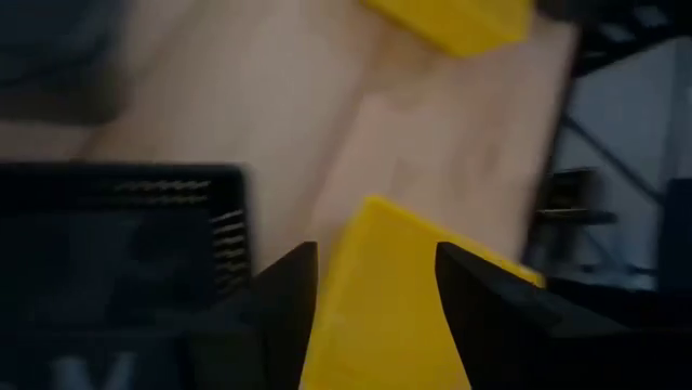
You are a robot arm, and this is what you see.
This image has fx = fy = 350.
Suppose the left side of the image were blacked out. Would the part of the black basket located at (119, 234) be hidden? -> yes
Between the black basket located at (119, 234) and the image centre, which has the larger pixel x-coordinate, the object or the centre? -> the centre
